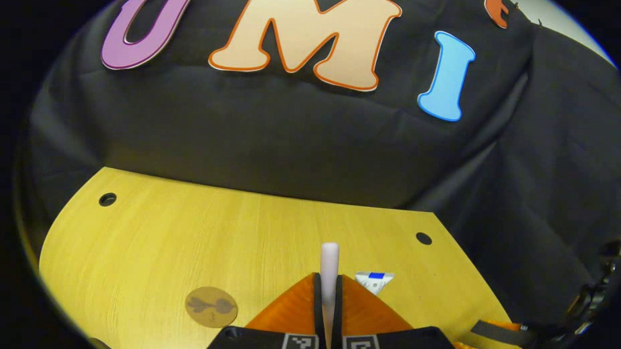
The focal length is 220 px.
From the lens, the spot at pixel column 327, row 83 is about 41.2 cm away.
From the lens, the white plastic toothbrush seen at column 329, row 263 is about 12.8 cm away.
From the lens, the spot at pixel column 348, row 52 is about 37.2 cm away.
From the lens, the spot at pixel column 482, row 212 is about 58.2 cm away.
